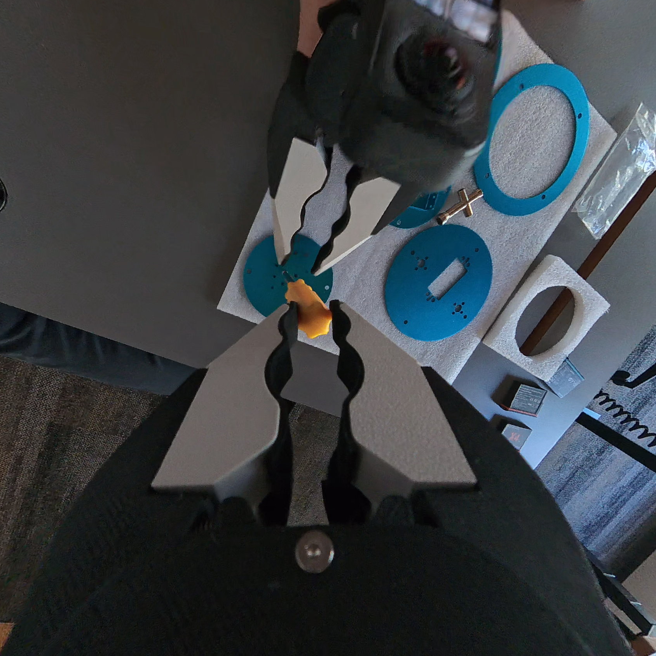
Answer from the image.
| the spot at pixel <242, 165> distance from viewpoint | 246 millimetres |
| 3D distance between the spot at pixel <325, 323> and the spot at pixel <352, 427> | 76 millimetres |
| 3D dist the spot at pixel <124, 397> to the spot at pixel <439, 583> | 1198 millimetres |
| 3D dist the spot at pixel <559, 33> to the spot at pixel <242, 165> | 288 millimetres |
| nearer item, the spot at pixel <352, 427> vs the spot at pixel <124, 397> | the spot at pixel <352, 427> |
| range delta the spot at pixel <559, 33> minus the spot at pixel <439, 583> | 226 millimetres |
